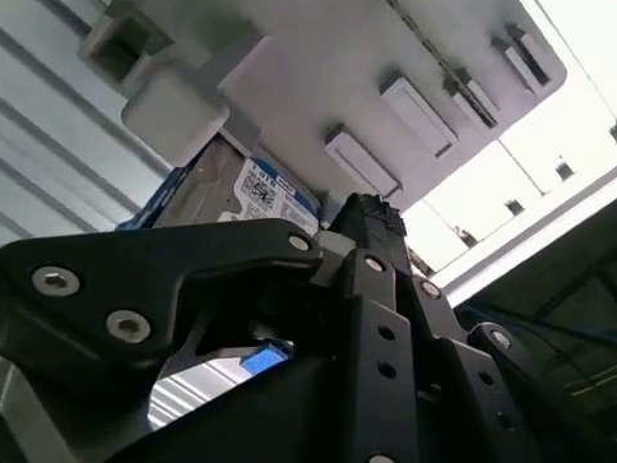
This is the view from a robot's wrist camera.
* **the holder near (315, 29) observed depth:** 29.7 centimeters
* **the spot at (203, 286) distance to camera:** 9.3 centimeters
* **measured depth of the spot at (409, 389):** 7.9 centimeters
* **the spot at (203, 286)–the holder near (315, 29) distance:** 24.1 centimeters
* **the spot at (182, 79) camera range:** 18.1 centimeters
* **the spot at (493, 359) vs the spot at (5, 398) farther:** The spot at (493, 359)
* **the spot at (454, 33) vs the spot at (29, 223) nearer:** The spot at (454, 33)
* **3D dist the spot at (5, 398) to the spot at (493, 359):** 9.1 centimeters
